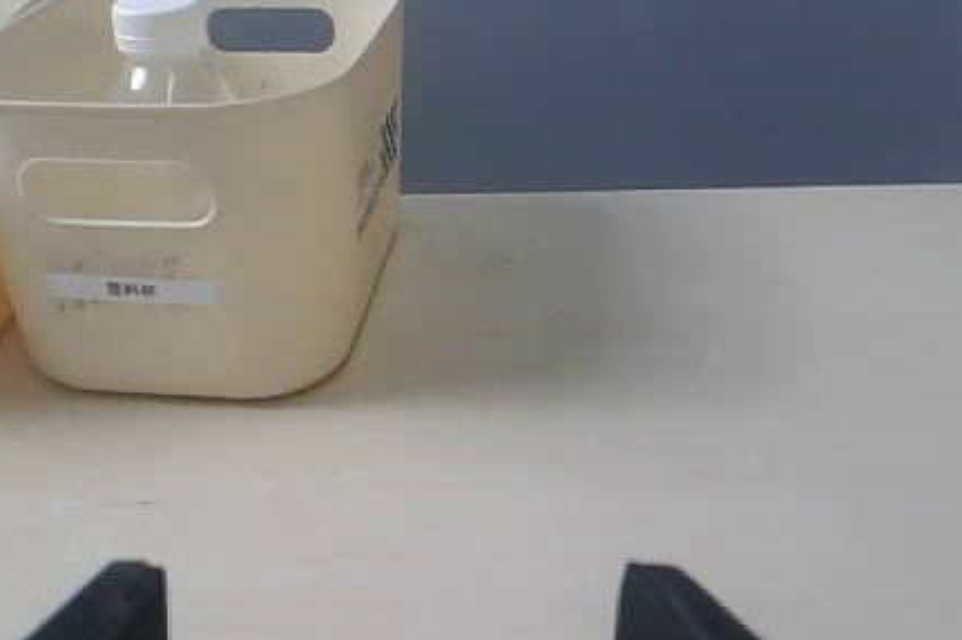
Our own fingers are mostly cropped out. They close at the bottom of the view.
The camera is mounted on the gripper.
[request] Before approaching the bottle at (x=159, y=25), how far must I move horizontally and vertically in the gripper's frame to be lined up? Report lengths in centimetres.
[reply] 10 cm to the left and 4 cm up
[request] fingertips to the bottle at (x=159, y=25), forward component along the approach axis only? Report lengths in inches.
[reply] 15 in
